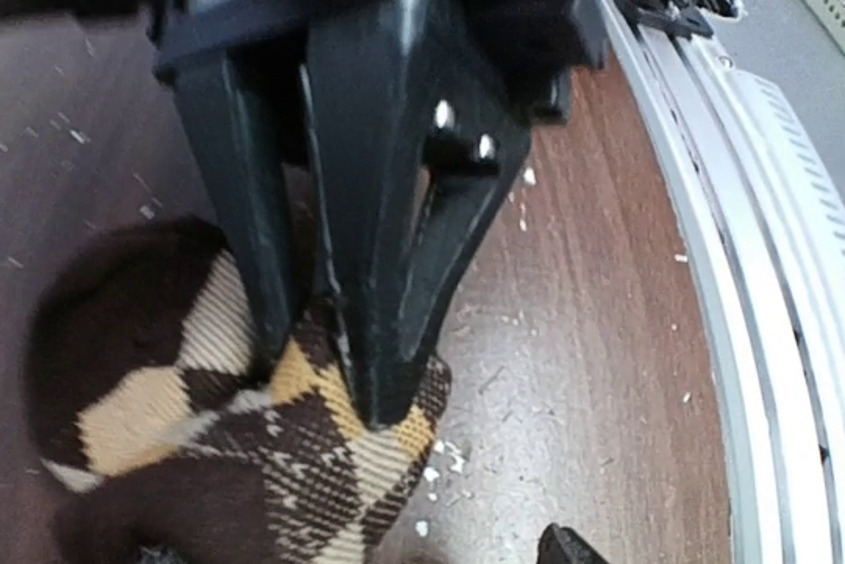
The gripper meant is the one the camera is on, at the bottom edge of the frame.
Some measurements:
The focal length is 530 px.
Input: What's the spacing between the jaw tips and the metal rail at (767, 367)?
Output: 0.167 meters
